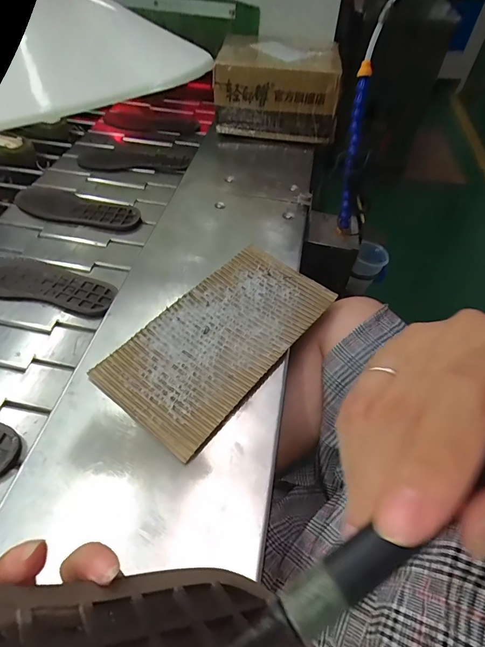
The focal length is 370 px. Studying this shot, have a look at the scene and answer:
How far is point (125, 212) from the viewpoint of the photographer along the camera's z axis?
2.269ft

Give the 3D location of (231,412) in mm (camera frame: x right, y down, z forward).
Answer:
(-12, 97, 408)

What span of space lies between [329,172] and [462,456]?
1.215 meters

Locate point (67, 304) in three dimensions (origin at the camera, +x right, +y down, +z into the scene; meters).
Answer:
(-0.259, -0.027, 0.552)

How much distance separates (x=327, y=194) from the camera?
4.236 feet

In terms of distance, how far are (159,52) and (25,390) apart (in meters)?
0.412

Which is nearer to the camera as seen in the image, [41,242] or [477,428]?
[477,428]

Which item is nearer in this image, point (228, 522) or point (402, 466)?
point (402, 466)

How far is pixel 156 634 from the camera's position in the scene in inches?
5.30

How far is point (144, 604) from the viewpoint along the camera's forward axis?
0.475ft

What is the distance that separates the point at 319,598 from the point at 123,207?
2.388 feet

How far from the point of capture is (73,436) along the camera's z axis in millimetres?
391

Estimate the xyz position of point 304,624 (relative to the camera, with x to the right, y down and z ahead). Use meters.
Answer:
(0.016, 0.077, 0.095)

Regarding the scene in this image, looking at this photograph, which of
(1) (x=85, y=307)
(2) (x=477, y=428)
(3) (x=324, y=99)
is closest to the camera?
(2) (x=477, y=428)

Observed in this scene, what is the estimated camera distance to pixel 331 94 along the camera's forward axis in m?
0.724

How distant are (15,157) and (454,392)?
0.958 metres

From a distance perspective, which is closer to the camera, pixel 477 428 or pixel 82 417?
pixel 477 428

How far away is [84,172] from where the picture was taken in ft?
2.627

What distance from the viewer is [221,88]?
0.745 m

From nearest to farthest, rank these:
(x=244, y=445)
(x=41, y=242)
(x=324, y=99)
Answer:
(x=244, y=445) < (x=41, y=242) < (x=324, y=99)

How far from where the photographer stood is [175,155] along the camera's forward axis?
842 mm

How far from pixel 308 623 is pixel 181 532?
278mm

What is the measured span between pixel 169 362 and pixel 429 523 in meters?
0.379
